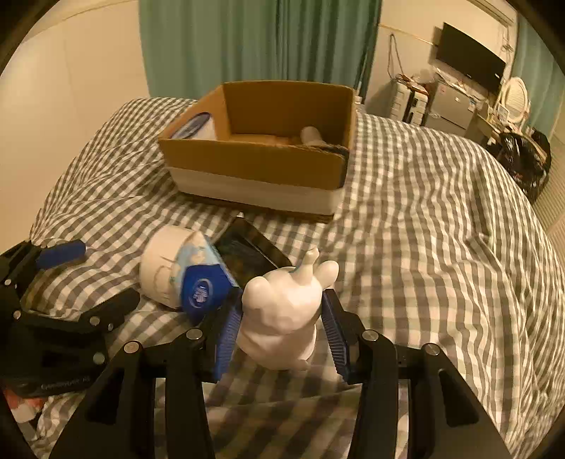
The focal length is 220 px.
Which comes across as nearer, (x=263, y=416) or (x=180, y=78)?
(x=263, y=416)

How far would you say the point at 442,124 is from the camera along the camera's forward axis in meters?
1.25

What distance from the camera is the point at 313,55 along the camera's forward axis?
157.1cm

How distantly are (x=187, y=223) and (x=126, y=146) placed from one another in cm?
27.2

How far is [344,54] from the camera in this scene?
4.820 feet

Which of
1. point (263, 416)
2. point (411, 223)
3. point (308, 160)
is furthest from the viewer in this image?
point (411, 223)

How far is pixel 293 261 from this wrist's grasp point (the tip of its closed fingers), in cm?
10.9

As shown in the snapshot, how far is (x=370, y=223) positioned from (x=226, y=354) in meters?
0.22

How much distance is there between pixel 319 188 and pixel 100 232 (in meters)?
0.27

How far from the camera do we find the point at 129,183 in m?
0.28

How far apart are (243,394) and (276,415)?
39 mm

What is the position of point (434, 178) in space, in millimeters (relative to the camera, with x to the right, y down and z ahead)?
(224, -86, 254)

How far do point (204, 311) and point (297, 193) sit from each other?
0.15 metres

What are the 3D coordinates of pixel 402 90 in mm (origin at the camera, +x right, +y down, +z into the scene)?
(919, -1127, 1201)

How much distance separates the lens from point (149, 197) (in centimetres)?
27.8

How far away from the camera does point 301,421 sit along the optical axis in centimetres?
7.5

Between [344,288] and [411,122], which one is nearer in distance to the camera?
[344,288]

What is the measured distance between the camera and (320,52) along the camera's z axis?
1.51m

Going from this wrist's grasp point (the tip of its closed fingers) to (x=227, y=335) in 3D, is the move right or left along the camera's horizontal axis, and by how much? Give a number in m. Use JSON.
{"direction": "left", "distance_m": 0.023}

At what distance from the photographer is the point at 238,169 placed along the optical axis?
0.22 metres

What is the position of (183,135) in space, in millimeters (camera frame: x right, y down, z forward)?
(-119, -123, 222)

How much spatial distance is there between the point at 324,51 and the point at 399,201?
2160mm

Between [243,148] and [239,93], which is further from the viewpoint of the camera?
[239,93]

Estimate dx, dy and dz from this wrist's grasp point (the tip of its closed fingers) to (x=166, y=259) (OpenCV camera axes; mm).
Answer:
(-94, -19, 28)

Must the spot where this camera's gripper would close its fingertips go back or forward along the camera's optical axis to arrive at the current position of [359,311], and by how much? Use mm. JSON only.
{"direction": "forward", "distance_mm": 20}

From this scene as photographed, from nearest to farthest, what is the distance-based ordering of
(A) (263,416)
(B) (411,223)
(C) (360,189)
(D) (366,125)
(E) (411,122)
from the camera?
(A) (263,416) < (B) (411,223) < (C) (360,189) < (D) (366,125) < (E) (411,122)

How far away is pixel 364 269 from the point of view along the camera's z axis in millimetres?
194
